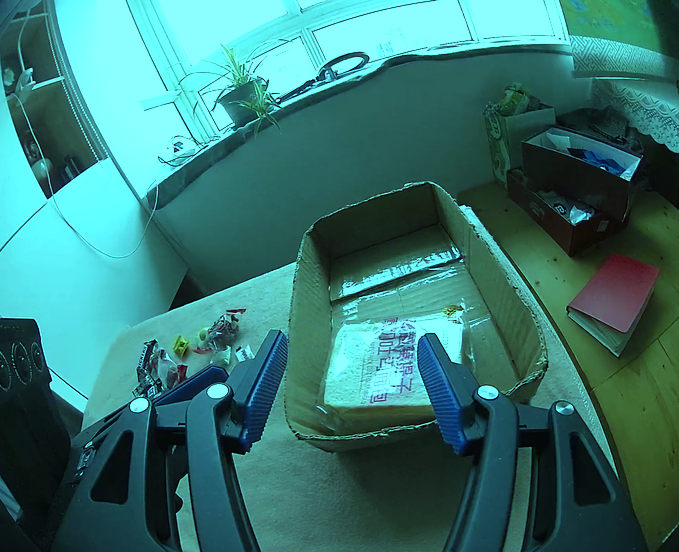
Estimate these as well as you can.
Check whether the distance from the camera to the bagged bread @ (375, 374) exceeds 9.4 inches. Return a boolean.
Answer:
False
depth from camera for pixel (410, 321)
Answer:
8.2 inches
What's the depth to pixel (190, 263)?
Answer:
36.5 inches
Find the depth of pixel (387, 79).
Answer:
23.0 inches
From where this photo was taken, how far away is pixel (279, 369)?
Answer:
4.2 inches
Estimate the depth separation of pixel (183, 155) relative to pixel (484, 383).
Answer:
29.3 inches
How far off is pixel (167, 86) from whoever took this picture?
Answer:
40.8 inches
